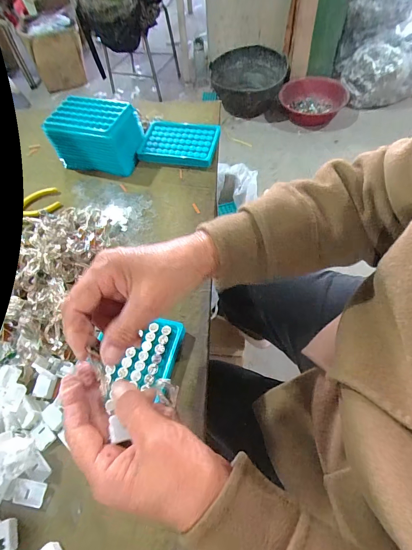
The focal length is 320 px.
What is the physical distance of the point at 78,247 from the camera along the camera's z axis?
1.339 feet

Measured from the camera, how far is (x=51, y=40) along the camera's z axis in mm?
1731

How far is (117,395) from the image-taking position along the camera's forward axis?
23.7 cm

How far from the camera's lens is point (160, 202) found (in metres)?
0.51

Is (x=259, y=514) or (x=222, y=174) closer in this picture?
(x=259, y=514)

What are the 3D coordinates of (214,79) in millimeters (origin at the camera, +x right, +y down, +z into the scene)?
(47, -1055, 1709)

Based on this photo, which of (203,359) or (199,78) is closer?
(203,359)

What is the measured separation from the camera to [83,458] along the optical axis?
20.9 cm

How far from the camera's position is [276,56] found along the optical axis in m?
1.73

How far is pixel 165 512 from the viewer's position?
198 mm

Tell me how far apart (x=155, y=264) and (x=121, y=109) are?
376 mm

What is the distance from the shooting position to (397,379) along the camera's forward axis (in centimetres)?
23.1

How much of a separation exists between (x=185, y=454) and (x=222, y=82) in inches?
80.20

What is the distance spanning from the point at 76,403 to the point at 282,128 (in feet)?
5.77

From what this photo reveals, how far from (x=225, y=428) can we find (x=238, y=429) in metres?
0.02

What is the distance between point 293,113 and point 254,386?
159.2 cm

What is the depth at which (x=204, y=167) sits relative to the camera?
1.753ft

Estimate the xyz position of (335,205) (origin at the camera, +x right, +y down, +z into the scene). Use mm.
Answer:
(119, -64, 291)

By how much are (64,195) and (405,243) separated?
492mm

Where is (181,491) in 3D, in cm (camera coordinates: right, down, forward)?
(-1.5, 13.5, 19.7)

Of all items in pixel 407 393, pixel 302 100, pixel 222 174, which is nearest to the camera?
pixel 407 393

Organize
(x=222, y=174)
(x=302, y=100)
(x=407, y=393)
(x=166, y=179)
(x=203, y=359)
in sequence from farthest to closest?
(x=302, y=100)
(x=222, y=174)
(x=166, y=179)
(x=203, y=359)
(x=407, y=393)

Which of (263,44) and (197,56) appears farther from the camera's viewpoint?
(197,56)
